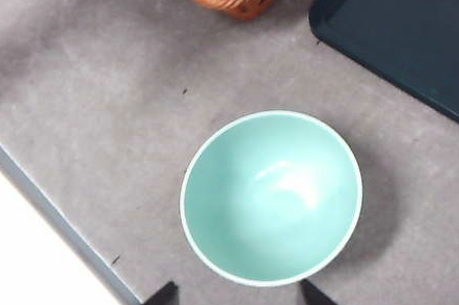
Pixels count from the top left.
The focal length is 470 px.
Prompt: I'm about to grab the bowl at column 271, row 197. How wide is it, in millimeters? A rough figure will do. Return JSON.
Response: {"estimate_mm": 124}

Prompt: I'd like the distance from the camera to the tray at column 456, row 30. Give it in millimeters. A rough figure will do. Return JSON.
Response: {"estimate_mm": 359}

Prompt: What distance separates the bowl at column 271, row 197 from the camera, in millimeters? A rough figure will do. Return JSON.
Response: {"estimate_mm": 357}

